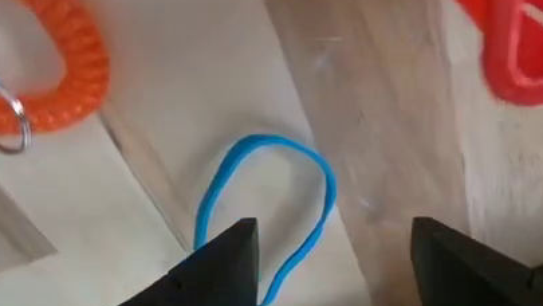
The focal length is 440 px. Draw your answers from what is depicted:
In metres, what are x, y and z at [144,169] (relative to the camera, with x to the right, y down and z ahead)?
(-0.039, 0.005, 0.138)

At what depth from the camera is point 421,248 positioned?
0.095 meters

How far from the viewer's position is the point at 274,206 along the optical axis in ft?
0.495

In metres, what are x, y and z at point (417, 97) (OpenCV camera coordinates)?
(0.046, -0.018, 0.134)

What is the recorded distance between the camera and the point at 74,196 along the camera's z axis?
140mm

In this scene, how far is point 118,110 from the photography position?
12.6cm

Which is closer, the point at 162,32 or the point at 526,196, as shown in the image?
the point at 162,32

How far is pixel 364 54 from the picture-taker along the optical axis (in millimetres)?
125

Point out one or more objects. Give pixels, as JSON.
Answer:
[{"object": "blue rubber band", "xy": [267, 210]}]

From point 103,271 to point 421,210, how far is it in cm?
11.7

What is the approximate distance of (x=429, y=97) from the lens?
0.134 m

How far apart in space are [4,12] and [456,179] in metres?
0.145

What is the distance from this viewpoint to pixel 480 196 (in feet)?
0.519

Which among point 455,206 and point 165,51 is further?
point 455,206

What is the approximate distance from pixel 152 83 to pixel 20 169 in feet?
0.158

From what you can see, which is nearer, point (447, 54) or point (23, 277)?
point (447, 54)

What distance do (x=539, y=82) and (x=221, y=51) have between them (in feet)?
0.261

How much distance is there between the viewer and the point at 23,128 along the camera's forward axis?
4.84 inches
